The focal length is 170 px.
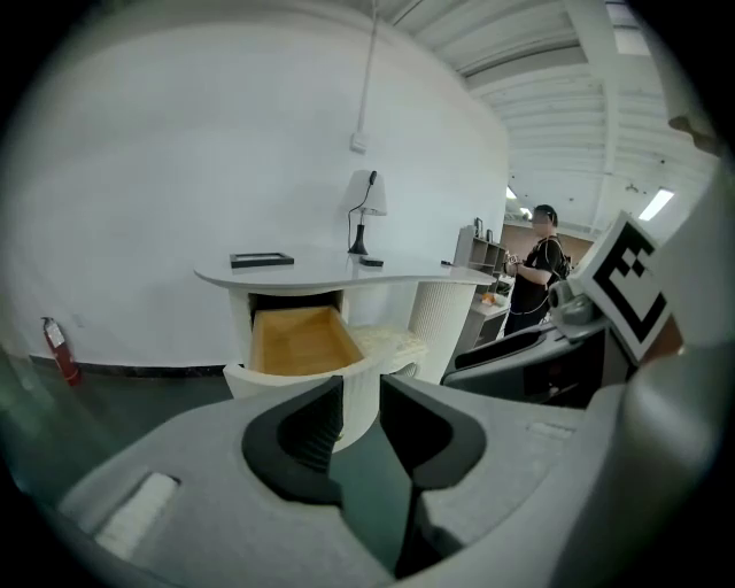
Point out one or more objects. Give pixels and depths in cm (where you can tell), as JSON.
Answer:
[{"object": "fire extinguisher", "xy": [60, 350]}, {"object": "person", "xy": [534, 260]}, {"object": "black tray", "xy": [261, 260], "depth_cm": 38.4}, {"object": "lamp", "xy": [364, 208], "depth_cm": 67.6}]

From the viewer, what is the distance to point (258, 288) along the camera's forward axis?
0.901 feet

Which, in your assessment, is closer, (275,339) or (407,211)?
(275,339)

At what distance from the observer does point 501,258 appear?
172.8 centimetres

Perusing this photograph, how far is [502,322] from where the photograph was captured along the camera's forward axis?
5.193 ft

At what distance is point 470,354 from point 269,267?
0.421 metres

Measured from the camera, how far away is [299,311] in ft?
1.556

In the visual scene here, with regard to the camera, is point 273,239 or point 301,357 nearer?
point 301,357

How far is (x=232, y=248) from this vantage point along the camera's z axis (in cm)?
67.0

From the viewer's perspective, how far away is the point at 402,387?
8.6 cm

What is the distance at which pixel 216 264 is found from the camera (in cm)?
34.0

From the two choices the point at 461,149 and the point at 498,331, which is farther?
the point at 498,331

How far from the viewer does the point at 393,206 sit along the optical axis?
986 mm

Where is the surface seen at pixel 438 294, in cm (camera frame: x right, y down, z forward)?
(33.6, 1.3, 76.0)

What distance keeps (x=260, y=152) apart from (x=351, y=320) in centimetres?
104.8

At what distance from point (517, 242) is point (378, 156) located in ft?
19.750

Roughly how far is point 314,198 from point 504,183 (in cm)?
225.4

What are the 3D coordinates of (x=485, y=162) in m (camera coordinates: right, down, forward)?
(1.187, -1.281, 1.269)
